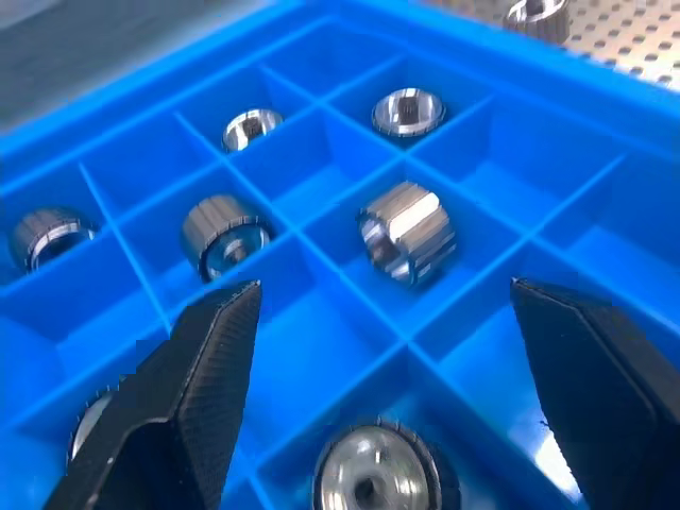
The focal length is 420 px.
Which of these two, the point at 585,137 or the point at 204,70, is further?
the point at 204,70

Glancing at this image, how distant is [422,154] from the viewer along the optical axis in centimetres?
16.6

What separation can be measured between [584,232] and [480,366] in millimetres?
69

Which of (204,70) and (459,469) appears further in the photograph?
(204,70)

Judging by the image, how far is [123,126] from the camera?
197 millimetres

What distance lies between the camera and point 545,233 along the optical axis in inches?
5.32

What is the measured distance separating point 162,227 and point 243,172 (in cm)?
4.3

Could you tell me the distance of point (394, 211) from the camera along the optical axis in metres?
0.144

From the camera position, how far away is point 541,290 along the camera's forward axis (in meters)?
0.090

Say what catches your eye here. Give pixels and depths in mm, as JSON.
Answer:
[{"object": "metal roller", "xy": [374, 474], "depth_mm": 106}]

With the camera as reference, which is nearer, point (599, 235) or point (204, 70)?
point (599, 235)

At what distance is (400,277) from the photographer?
15.7cm

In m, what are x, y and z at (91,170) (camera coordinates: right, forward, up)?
(-0.119, 0.196, 0.042)

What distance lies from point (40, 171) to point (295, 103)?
0.399 ft

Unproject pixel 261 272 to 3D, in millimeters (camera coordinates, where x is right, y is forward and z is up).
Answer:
(-28, 148, -5)

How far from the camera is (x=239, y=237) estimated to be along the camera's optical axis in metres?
0.161

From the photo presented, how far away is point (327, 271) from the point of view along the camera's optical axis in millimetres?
140

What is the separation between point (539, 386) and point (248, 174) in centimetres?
14.6
